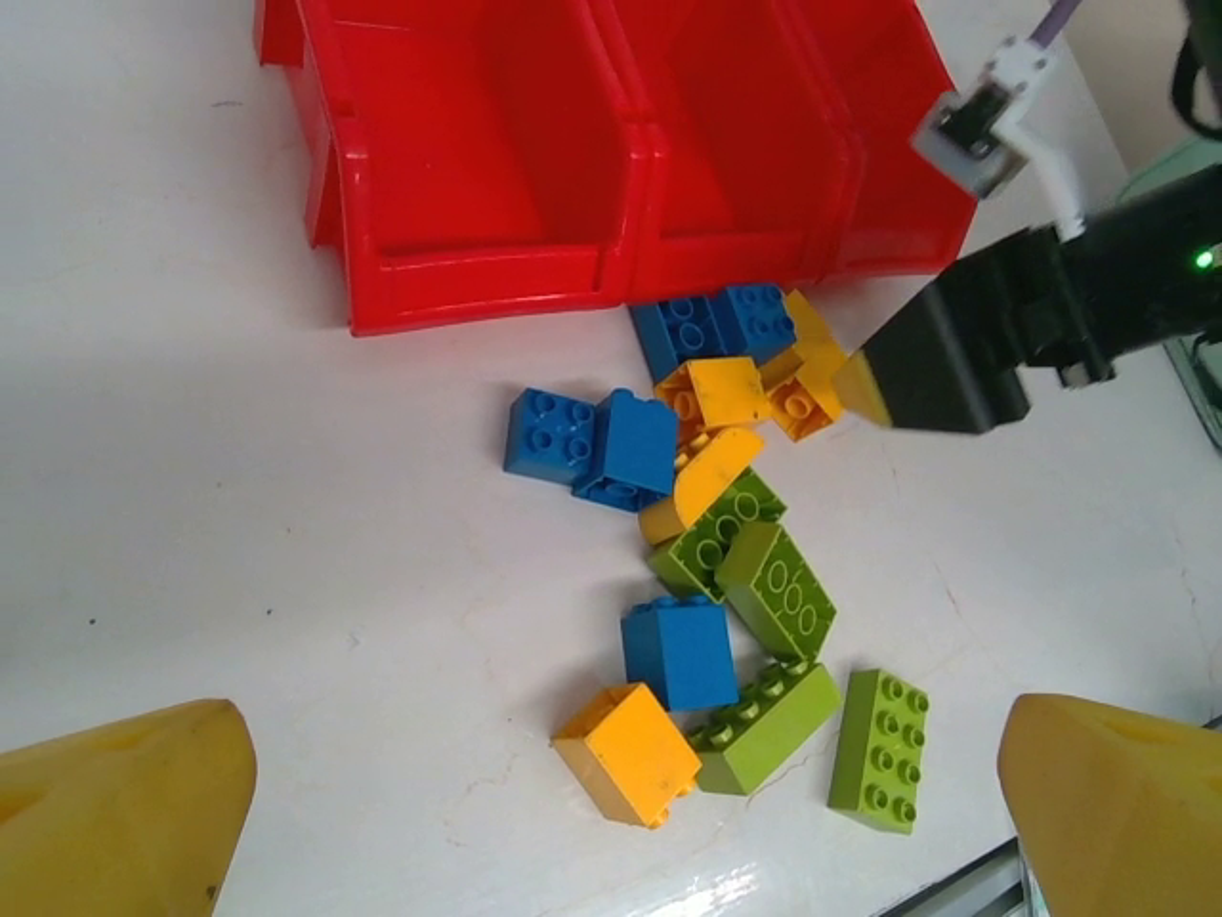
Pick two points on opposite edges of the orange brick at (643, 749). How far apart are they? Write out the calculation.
Physical size ≈ 4.1 cm
Edges: (587, 790), (677, 726)
Size in pixels = √((677 - 587)² + (790 - 726)²) = 110 px
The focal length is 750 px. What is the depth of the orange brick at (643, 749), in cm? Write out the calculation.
Distance = focal length × physical size / size in pixels = 750 × 4.1 / 110 = 28.0 cm
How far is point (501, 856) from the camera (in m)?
0.264
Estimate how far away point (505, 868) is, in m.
0.263
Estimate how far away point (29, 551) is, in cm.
23.1
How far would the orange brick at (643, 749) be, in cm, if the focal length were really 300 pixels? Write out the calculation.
Distance = focal length × physical size / size in pixels = 300 × 4.1 / 110 = 11.2 cm
